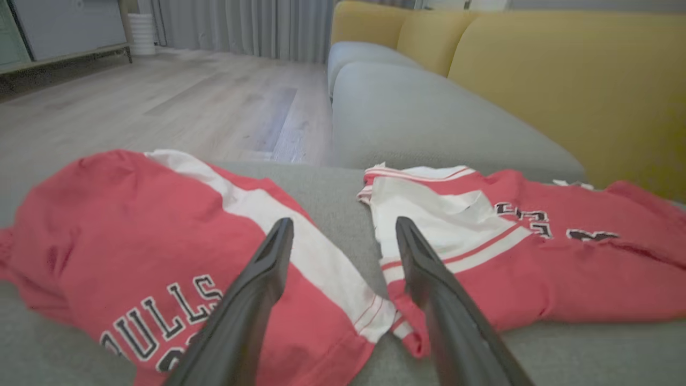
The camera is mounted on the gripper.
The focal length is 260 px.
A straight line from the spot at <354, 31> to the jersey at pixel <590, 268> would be 2687 millimetres long.
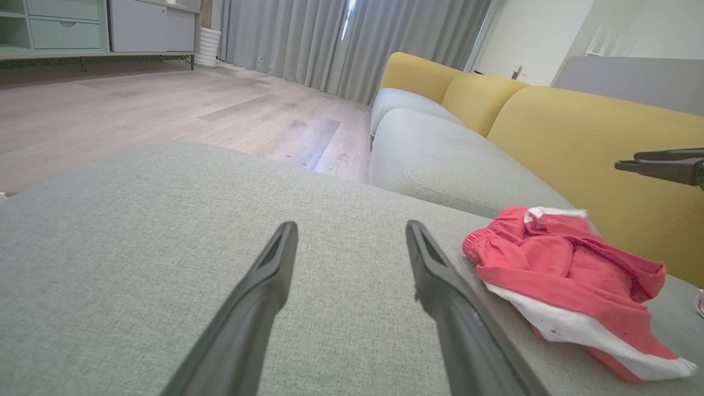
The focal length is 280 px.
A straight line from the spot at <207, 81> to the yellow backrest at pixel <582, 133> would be 2521 millimetres long.
